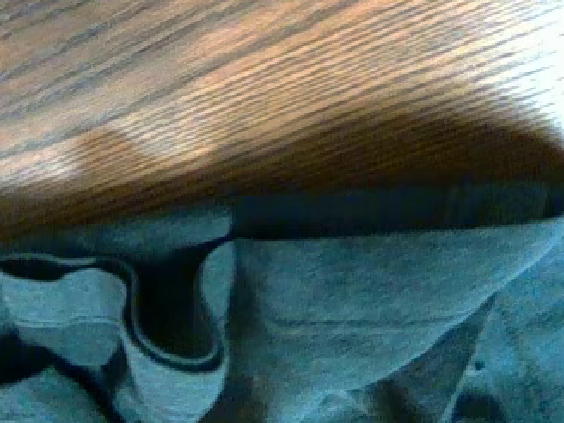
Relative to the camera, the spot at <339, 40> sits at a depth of 0.131 m.
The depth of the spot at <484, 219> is 0.135 m.
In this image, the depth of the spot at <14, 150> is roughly 0.161 m.
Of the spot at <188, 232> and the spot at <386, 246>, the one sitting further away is the spot at <188, 232>.
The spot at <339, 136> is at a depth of 0.144 m.
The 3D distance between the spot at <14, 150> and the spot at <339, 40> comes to 0.097 m.
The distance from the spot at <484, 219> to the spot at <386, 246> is 0.028 m.
